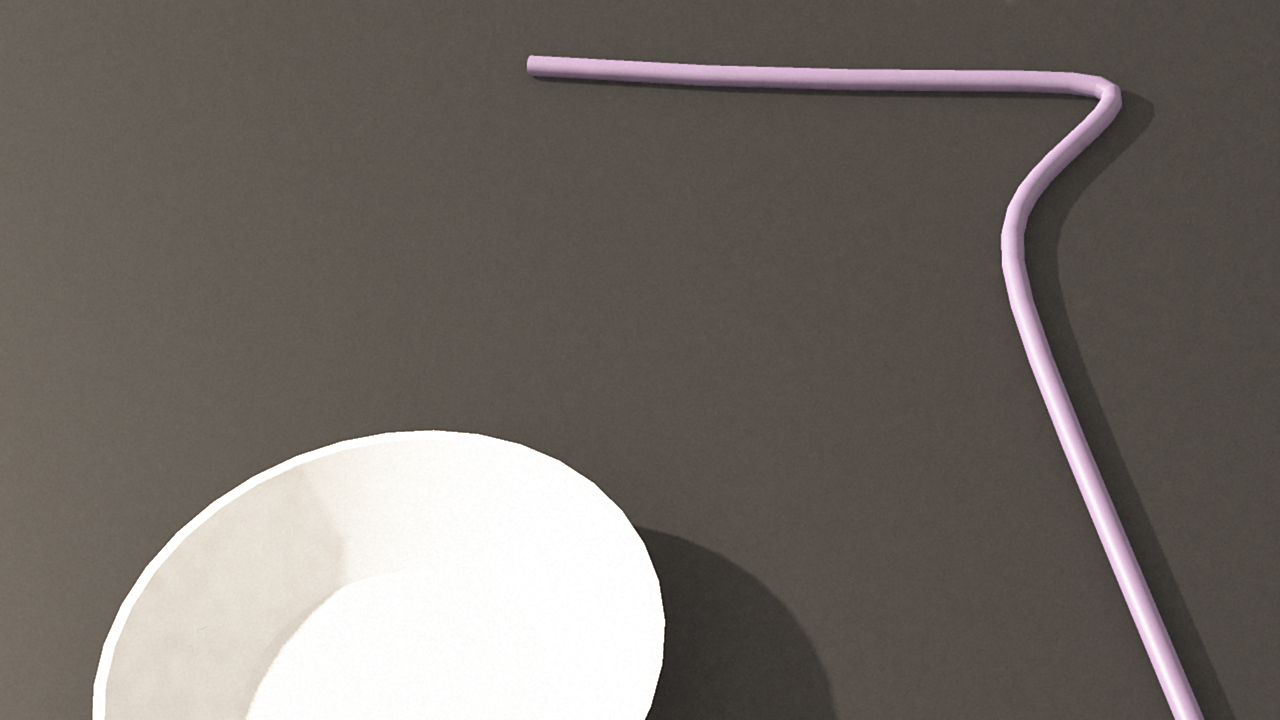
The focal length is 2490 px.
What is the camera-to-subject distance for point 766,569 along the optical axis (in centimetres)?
66.6

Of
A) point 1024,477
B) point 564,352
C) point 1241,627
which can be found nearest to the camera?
point 1241,627

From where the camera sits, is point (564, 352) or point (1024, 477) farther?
point (564, 352)

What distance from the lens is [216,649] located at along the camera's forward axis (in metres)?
0.664

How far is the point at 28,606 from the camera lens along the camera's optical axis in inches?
27.39

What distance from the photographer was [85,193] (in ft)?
2.654

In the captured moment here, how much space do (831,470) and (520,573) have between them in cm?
9.1

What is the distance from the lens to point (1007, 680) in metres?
0.631

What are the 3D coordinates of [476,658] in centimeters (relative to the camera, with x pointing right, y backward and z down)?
(-4.3, -65.5, 7.9)

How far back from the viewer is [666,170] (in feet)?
2.544

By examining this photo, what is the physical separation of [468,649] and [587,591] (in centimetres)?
3.6

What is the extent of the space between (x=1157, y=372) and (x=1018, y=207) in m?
0.072

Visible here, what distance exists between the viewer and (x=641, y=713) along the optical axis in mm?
612

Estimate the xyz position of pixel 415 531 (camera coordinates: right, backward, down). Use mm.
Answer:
(-61, -681, 47)

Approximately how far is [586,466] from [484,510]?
3.7cm

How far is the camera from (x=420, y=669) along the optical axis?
656 mm

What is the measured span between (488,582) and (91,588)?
11.6 cm

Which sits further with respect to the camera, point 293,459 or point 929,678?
point 293,459

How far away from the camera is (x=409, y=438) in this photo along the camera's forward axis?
2.243 feet

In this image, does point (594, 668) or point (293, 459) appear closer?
point (594, 668)

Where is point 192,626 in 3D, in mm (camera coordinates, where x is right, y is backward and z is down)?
(-119, -664, 71)

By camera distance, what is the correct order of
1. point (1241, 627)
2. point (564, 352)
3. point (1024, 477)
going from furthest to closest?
point (564, 352), point (1024, 477), point (1241, 627)

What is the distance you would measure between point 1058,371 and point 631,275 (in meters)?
0.134
